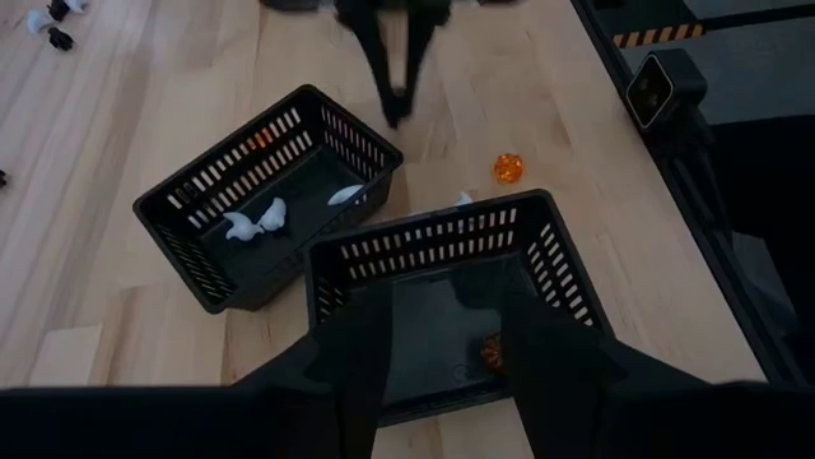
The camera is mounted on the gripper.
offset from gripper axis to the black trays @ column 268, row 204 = 124 mm to the left; 35 mm down
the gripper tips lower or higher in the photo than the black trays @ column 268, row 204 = lower
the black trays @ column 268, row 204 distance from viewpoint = 328 mm
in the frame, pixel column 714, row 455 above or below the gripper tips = below
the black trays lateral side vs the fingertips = left
